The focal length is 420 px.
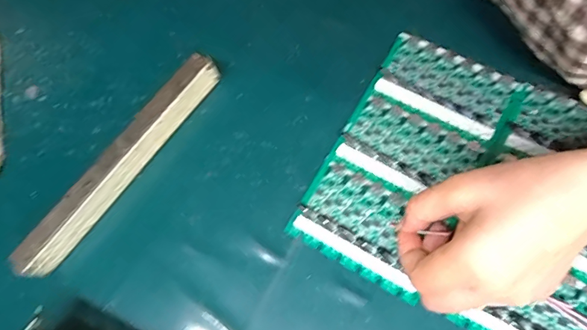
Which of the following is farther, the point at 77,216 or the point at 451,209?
the point at 77,216

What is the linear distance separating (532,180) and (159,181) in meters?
0.265

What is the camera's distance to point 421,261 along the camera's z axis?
0.256 meters

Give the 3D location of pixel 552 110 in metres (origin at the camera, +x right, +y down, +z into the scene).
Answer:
(0.198, -0.042, 0.306)

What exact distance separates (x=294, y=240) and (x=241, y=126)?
0.104 metres

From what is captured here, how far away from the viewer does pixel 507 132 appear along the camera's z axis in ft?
1.004

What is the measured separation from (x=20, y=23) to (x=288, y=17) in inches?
9.73

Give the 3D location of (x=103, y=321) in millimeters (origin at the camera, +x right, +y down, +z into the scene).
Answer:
(-135, 113, 320)

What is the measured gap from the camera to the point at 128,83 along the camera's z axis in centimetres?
37.5

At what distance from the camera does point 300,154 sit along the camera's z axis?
0.334 metres

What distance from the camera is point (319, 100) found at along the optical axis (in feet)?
1.143

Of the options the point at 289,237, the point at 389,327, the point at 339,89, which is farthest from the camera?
the point at 339,89

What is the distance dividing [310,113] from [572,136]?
0.654 ft

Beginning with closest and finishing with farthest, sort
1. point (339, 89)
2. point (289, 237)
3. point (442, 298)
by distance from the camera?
point (442, 298), point (289, 237), point (339, 89)

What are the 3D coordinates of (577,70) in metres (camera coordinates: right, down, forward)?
(0.184, -0.061, 0.258)

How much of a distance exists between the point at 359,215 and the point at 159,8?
263 millimetres

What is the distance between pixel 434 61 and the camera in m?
0.335

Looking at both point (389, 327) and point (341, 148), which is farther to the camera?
point (341, 148)

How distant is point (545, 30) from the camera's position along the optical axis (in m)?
0.259

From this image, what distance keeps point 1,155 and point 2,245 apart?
2.91 inches

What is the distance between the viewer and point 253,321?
30.6 centimetres

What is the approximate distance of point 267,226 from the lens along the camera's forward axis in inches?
12.62

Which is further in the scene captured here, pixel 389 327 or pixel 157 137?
pixel 157 137
